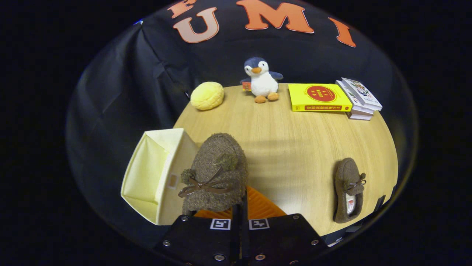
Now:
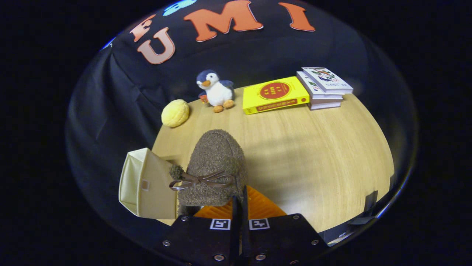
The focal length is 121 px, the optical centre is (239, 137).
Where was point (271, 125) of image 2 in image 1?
[318, 126]
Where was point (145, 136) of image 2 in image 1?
[159, 116]
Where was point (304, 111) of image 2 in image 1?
[344, 119]
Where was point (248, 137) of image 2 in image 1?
[296, 133]
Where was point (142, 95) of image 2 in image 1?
[166, 72]
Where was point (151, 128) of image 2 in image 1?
[168, 109]
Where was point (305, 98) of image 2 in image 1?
[348, 107]
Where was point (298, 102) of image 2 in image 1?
[342, 109]
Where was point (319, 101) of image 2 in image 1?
[356, 112]
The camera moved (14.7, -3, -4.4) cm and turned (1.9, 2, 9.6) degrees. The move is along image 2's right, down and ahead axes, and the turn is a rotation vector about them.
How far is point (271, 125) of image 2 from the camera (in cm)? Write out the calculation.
Match in image 1: (318, 126)
Lens distortion: too large to triangulate
Estimated depth ~ 42.9 cm
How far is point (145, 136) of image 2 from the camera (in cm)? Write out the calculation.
Match in image 1: (159, 116)
Lens distortion: too large to triangulate
Estimated depth ~ 90.6 cm
